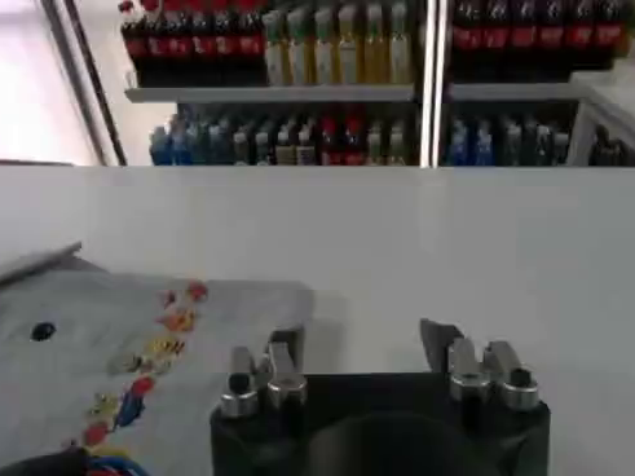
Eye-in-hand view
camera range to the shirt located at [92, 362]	0.303 metres
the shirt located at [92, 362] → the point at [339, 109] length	1.261 metres
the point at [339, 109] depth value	1.433 metres
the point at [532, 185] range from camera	0.481 metres
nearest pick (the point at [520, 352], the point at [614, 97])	the point at [520, 352]
